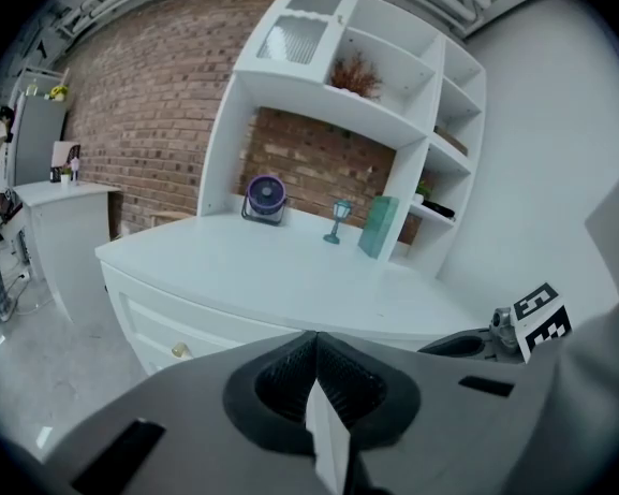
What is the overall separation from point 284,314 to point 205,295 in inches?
4.37

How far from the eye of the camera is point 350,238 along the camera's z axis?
78.0 cm

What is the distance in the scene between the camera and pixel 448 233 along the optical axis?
0.56 meters

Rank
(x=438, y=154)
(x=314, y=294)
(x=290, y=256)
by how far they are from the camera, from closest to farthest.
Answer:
(x=314, y=294), (x=290, y=256), (x=438, y=154)

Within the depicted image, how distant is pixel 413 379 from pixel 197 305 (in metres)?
0.24

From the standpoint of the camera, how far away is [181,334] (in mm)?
212

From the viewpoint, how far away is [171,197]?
74.0 centimetres

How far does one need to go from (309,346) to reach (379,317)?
21.1 cm

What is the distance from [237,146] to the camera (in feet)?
1.97

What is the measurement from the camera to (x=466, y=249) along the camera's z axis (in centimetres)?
61.4

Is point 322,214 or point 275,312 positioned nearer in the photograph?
point 275,312

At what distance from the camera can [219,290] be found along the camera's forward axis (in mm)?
212

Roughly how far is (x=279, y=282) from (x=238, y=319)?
96 millimetres

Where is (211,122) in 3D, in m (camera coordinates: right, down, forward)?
(-0.498, -0.635, 0.641)

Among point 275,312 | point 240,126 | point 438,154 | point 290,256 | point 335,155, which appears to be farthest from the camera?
point 335,155

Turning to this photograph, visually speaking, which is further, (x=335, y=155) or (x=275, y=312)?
(x=335, y=155)

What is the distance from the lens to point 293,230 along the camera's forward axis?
2.264 ft

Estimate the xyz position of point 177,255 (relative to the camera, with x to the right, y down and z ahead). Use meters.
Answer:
(-0.245, 0.013, 0.255)

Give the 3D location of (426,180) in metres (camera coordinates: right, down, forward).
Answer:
(0.622, -0.362, 0.720)

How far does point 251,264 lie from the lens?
0.31 m

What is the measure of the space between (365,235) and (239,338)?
0.65 metres

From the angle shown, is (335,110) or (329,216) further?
(329,216)

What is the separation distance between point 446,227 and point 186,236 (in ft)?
3.05
